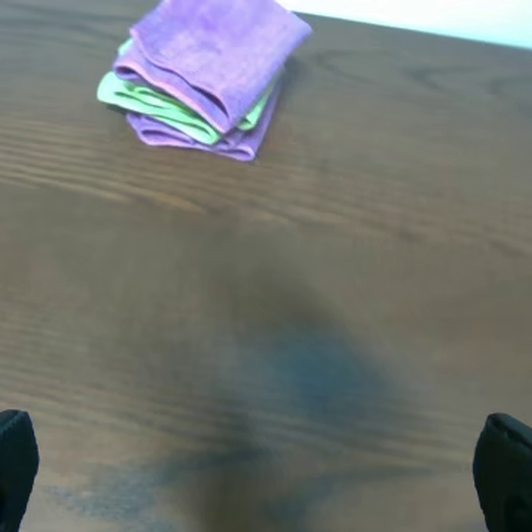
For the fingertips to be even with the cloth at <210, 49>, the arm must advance 348 mm.
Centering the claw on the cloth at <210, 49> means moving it 33 mm to the left and 60 mm up.
